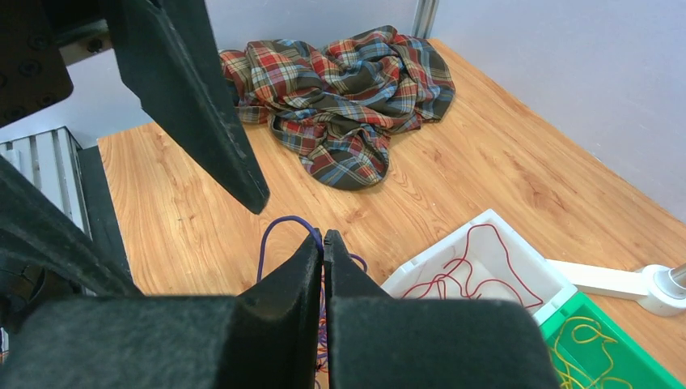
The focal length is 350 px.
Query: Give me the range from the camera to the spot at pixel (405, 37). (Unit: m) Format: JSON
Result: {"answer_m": 0.642}
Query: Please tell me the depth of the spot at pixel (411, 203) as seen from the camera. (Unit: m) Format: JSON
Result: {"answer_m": 0.504}
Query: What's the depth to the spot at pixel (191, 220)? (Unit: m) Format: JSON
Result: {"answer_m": 0.467}
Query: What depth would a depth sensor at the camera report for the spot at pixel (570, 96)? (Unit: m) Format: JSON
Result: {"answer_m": 0.580}
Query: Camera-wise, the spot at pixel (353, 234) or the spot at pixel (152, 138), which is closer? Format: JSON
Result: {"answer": "spot at pixel (353, 234)"}
